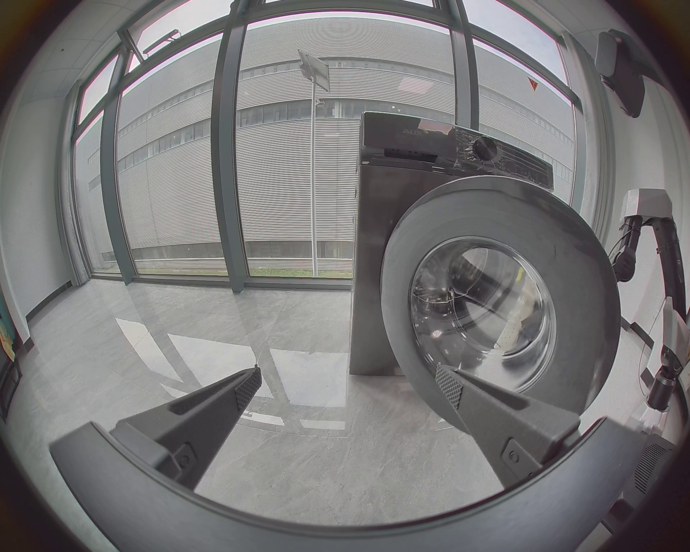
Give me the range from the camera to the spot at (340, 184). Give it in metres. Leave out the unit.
1.065
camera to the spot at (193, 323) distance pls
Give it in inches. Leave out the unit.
35.1
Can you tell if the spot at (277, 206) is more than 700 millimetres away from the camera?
yes
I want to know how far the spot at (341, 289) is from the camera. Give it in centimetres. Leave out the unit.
130.3
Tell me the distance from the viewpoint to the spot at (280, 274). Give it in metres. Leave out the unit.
1.337
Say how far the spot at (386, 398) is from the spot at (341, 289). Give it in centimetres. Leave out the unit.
80.8
